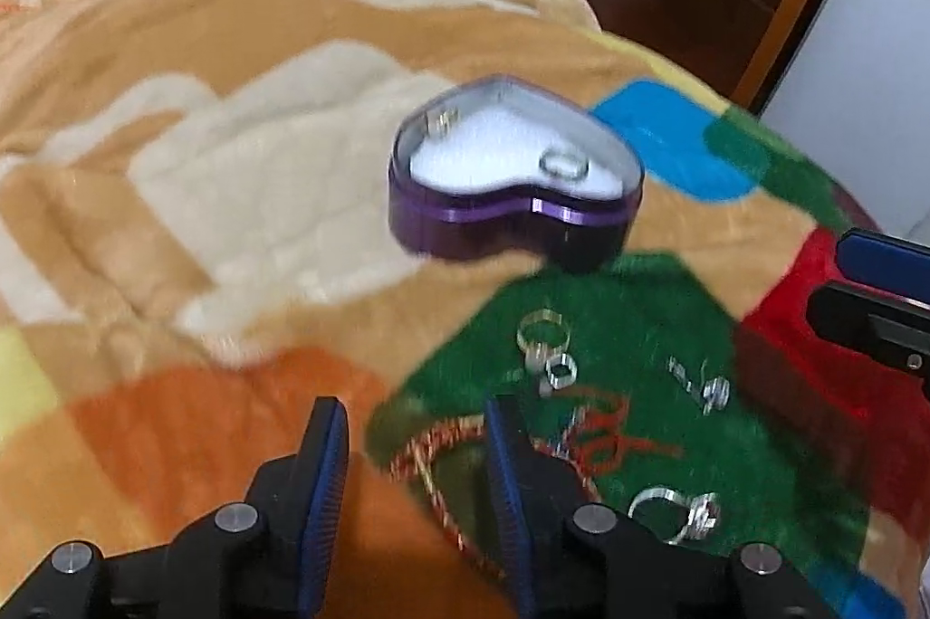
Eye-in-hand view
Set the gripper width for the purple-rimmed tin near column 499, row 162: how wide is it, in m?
0.097 m
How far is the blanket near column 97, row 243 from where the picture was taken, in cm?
20.0 cm
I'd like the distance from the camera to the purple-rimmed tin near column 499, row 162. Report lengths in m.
0.228 m
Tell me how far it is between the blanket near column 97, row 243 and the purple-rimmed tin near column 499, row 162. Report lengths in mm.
170 mm
